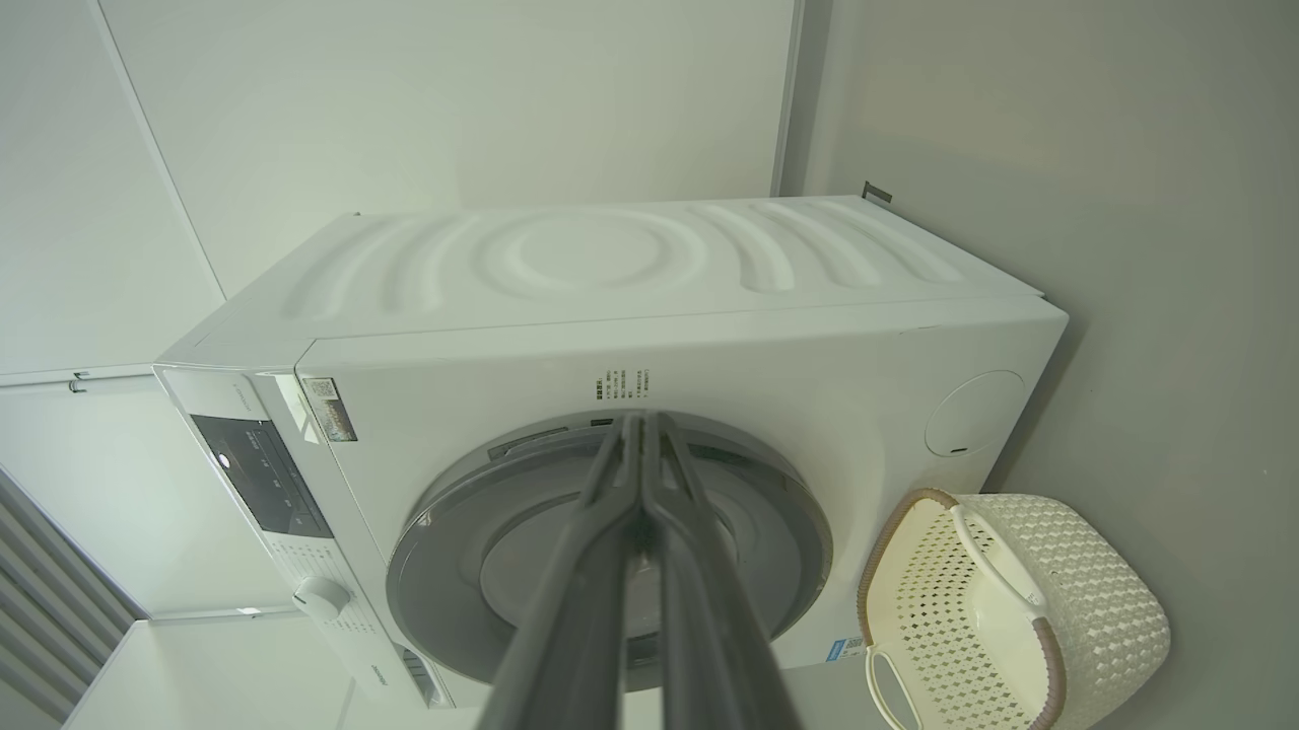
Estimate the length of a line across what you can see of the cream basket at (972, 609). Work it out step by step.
True span ~ 29.7 cm
Edge pixels: (859, 609), (1161, 609)
Apparent span = 1161 - 859 = 302 px
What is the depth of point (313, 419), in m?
0.386
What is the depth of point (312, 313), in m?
0.418
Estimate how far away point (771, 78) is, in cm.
89.3
